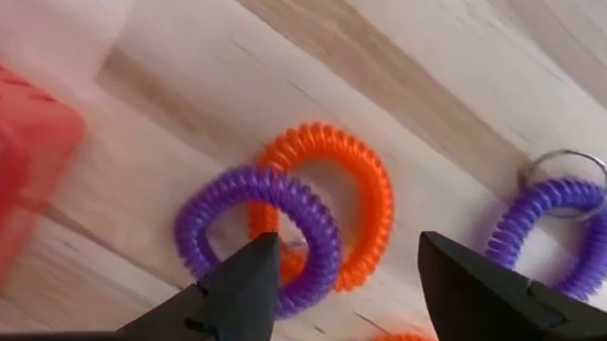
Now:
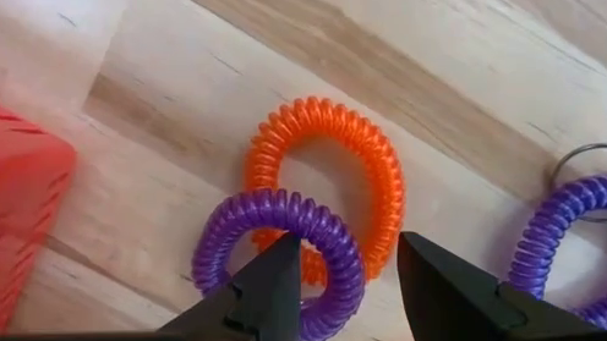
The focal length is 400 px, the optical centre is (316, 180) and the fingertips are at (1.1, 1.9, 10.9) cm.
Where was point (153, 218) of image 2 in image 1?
[157, 192]
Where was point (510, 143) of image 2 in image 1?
[493, 144]
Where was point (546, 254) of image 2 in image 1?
[515, 244]
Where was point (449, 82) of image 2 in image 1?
[447, 86]
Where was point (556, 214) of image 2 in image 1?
[527, 209]
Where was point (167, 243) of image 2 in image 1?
[167, 217]
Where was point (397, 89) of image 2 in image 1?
[399, 88]
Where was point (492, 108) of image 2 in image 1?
[481, 111]
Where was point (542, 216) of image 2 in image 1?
[515, 211]
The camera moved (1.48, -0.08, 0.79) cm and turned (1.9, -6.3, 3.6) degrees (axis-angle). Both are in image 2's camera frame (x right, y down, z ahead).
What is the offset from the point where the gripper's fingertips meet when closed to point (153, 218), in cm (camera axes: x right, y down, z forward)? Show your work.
Match in image 1: (157, 192)
Lens distortion: small
Corrected for the turn = (157, 192) rotated by (-1.9, 6.3, -3.6) degrees = (207, 213)
Shift in x = 207 − 153 = 54 px
Pixels from centre = 207 − 316 = -109 px
Depth = (focal length × move right − pixels from centre × move ahead) / shift = (400 × 1.48 − (-109) × 0.79) / 54 = (592 − (-86.11)) / 54 = 678.11 / 54 = 12.6 cm
Right of the camera = (x − centre x) × depth / focal length = (153 − 316) × 12.6 / 400 = -5.1 cm
Down from the camera = (y − centre y) × depth / focal length = (218 − 180) × 12.6 / 400 = 1.2 cm
From the fingertips = (right, down, depth) − fingertips = (-5.1, 1.2, 12.6) − (1.1, 1.9, 10.9) = (-6.2, -0.7, 1.7) cm
Between the fingers? no
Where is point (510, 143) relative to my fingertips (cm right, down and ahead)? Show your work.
Match in image 1: (493, 144)
Lens distortion: small
Corrected for the turn = (493, 144) rotated by (-1.9, 6.3, -3.6) degrees = (545, 143)
Shift in x = 545 − 510 = 35 px
Pixels from centre = 545 − 316 = 229 px
Depth = (focal length × move right − pixels from centre × move ahead) / shift = (400 × 1.48 − 229 × 0.79) / 35 = (592 − 180.91) / 35 = 411.09 / 35 = 11.7 cm
Right of the camera = (x − centre x) × depth / focal length = (510 − 316) × 11.7 / 400 = 5.7 cm
Down from the camera = (y − centre y) × depth / focal length = (143 − 180) × 11.7 / 400 = -1.1 cm
From the fingertips = (right, down, depth) − fingertips = (5.7, -1.1, 11.7) − (1.1, 1.9, 10.9) = (4.6, -3.0, 0.8) cm
Between the fingers? no
